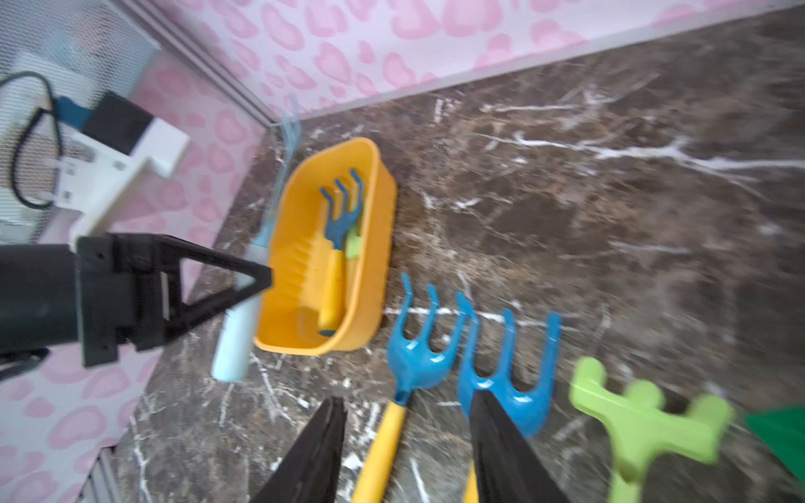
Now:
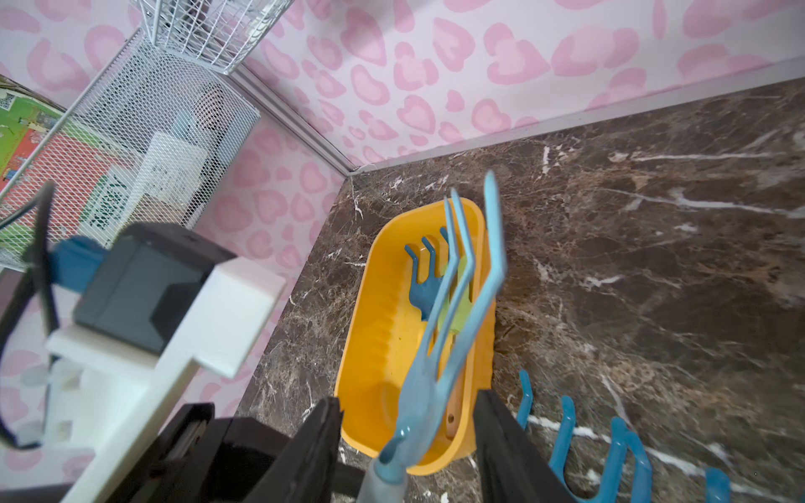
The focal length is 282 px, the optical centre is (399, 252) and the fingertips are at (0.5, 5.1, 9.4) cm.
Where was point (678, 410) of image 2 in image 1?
[499, 284]
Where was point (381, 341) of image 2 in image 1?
[297, 272]
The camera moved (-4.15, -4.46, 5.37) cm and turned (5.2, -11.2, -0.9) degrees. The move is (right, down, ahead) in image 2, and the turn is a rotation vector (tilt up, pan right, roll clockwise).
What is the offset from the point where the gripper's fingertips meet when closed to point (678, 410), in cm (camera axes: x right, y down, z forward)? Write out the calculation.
Match in image 1: (499, 284)
Lens distortion: small
With the camera's turn undone = (499, 284) rotated by (-5.2, 11.2, 0.9) degrees = (568, 317)
Parallax in x = 568 - 678 = -110 px
Pixels from centre = 568 - 399 = 169 px
Depth = (focal length · move right - pixels from centre · move ahead) / parallax = (282 · (-4.15) - 169 · 5.37) / (-110) = (-1170.3 - 907.53) / (-110) = -2077.83 / (-110) = 18.9 cm
Right of the camera ≈ 18.8 cm
Down from the camera ≈ 9.9 cm
From the fingertips = (right, down, depth) - fingertips = (18.8, 9.9, 18.9) - (0.5, 5.1, 9.4) = (18.3, 4.8, 9.5) cm
Between the fingers? no
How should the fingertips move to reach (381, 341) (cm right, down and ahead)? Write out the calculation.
Match in image 1: (297, 272)
Lens distortion: small, but non-square pixels can throw off triangulation
Depth by eye ≈ 35.4 cm
Right of the camera ≈ -2.3 cm
Down from the camera ≈ 10.5 cm
From the fingertips = (right, down, depth) - fingertips = (-2.3, 10.5, 35.4) - (0.5, 5.1, 9.4) = (-2.8, 5.4, 26.0) cm
Between the fingers? no
